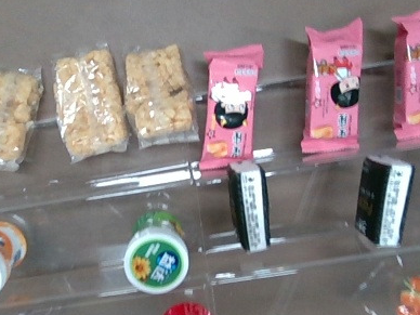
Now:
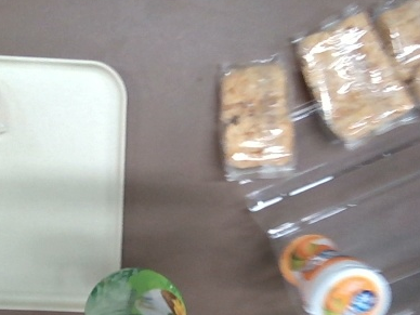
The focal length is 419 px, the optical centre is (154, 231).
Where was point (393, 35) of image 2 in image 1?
[128, 75]
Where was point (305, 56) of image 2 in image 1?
[55, 75]
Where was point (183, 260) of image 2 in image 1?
out of view
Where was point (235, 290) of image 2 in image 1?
out of view
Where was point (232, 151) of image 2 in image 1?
out of view
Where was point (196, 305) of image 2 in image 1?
out of view
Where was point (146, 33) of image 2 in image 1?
out of view
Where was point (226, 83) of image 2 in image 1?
out of view
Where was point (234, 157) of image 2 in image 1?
out of view
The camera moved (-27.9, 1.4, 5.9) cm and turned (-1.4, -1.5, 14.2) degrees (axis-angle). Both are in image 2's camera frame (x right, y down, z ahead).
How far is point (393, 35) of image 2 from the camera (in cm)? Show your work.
In image 1: (128, 75)
Lens distortion: small
Without the rotation = (128, 75) rotated by (1.4, 1.5, -14.2) degrees = (100, 74)
Parallax in x = 100 − 393 = -293 px
Pixels from centre = 100 − 154 = -54 px
Depth = (focal length × move right − pixels from centre × move ahead) / parallax = (419 × (-27.9) − (-54) × 5.9) / (-293) = (-11690.1 − (-318.6)) / (-293) = -11371.5 / (-293) = 38.8 cm
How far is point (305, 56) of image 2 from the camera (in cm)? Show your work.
In image 1: (55, 75)
Lens distortion: small
Without the rotation = (55, 75) rotated by (1.4, 1.5, -14.2) degrees = (29, 92)
Parallax in x = 29 − 305 = -276 px
Pixels from centre = 29 − 154 = -125 px
Depth = (focal length × move right − pixels from centre × move ahead) / parallax = (419 × (-27.9) − (-125) × 5.9) / (-276) = (-11690.1 − (-737.5)) / (-276) = -10952.6 / (-276) = 39.7 cm
